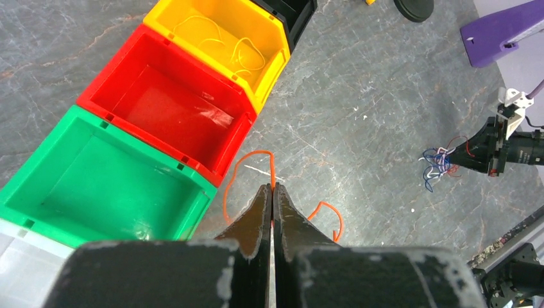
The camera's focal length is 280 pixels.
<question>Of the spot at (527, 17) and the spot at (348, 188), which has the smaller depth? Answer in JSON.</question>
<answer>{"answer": "spot at (348, 188)"}</answer>
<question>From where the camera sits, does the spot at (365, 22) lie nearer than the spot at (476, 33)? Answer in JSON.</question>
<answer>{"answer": true}</answer>
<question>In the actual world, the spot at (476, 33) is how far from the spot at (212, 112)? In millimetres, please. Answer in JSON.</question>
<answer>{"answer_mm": 674}</answer>
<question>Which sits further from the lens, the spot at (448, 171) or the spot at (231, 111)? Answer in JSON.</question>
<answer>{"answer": "spot at (448, 171)"}</answer>
